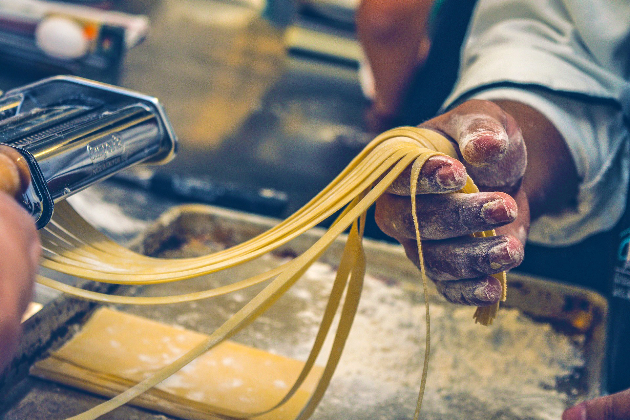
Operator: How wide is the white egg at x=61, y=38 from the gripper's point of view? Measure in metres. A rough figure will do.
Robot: I'd say 0.04 metres.
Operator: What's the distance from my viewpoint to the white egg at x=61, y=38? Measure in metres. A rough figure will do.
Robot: Close to 0.67 metres.
